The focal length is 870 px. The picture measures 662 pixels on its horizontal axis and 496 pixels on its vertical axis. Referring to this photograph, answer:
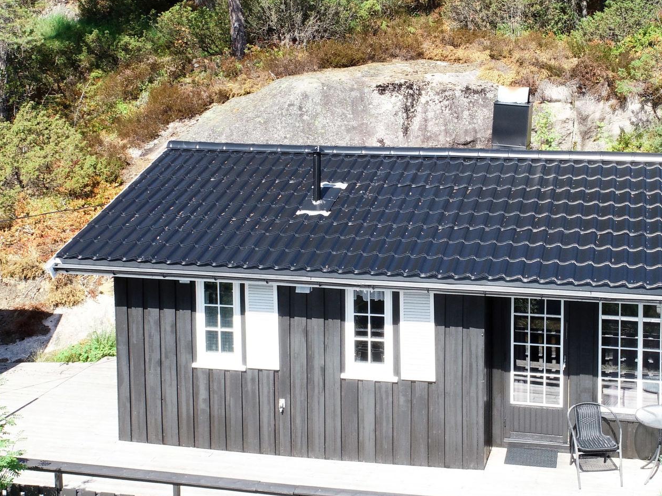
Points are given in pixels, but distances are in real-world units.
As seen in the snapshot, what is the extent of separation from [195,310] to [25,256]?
8.93 m

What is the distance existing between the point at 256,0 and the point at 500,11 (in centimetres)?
649

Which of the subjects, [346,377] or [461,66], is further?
[461,66]

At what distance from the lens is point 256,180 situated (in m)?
11.8

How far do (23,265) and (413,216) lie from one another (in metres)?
10.1

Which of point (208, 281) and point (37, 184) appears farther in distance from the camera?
point (37, 184)

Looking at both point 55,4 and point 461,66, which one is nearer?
point 461,66

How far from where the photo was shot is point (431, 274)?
362 inches

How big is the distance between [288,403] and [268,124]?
1005cm

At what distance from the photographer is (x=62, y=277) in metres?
17.5

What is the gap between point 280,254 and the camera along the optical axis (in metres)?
9.88

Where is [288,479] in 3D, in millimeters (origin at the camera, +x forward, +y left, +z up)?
(9458, 467, -2531)

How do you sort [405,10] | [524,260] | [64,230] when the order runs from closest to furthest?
[524,260], [64,230], [405,10]

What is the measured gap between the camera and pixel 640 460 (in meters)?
9.67

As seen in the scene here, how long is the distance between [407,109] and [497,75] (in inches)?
87.0

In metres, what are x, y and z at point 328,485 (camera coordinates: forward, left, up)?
(9.24, 0.03, -2.54)

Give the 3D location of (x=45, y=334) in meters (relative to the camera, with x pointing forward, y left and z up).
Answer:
(16.26, 5.30, -1.62)

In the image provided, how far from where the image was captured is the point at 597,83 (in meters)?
19.1

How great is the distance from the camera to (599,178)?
1099 cm

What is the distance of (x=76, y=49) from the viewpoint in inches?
982

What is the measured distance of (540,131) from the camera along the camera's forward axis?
18.7 m

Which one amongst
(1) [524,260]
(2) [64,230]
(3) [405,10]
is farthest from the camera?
(3) [405,10]

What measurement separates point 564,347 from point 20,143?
14.2m
